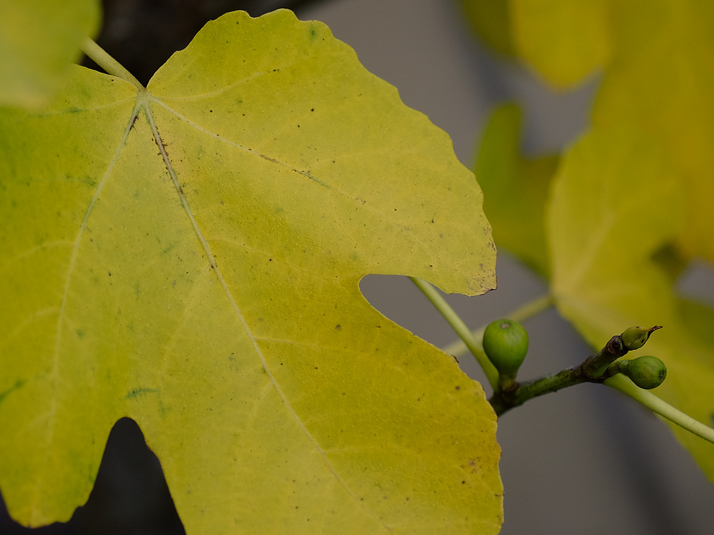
How wide does the small green fig at <505, 346> measure?
The small green fig at <505, 346> has a width of 0.5 inches.
